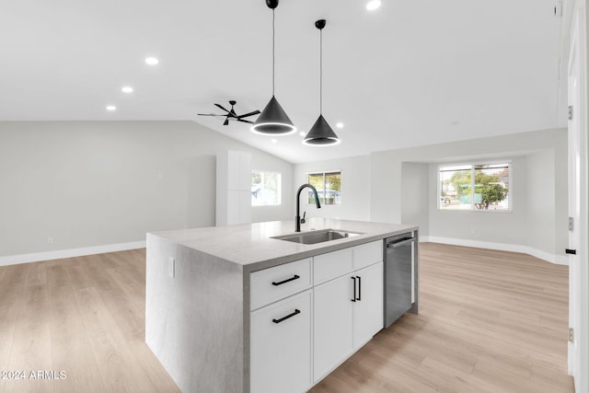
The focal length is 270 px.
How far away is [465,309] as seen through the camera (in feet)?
8.99

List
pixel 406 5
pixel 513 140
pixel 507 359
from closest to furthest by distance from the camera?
1. pixel 507 359
2. pixel 406 5
3. pixel 513 140

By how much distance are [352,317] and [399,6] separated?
2.64m

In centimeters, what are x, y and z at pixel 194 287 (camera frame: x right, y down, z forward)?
(-54, 50, 146)

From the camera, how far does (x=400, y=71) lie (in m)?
3.47

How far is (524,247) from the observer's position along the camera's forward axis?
5387 millimetres

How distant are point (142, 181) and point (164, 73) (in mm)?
3147

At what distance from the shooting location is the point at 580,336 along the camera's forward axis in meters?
1.17

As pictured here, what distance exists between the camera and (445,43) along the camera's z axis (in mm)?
2865

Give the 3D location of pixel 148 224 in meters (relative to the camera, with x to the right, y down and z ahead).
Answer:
(-3.27, 0.62, 6.02)

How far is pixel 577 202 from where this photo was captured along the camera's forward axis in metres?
1.32

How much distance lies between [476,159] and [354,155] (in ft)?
9.37

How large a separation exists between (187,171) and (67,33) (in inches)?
171

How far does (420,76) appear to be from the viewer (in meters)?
3.55

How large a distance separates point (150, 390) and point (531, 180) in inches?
267

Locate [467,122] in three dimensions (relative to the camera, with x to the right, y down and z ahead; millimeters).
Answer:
(3021, -1282, 4676)

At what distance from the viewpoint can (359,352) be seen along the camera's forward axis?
6.51ft

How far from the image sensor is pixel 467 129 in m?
4.93

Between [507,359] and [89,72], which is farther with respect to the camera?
[89,72]

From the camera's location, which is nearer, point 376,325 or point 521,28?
point 376,325

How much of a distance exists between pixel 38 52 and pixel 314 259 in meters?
3.35

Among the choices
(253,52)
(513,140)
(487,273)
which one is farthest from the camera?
(513,140)

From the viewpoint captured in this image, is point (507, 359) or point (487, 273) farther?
point (487, 273)
